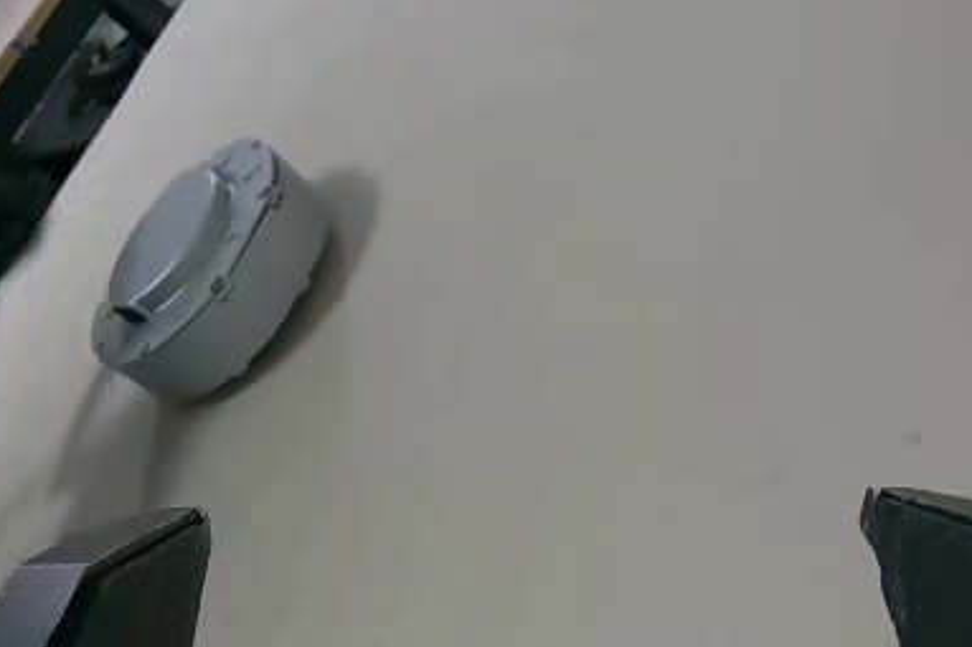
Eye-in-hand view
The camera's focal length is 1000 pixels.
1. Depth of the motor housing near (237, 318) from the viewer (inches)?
11.7 inches
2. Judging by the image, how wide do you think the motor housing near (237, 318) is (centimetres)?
8.2 centimetres
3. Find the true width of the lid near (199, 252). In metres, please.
0.084 metres
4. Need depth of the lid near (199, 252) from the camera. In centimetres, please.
29.7 centimetres
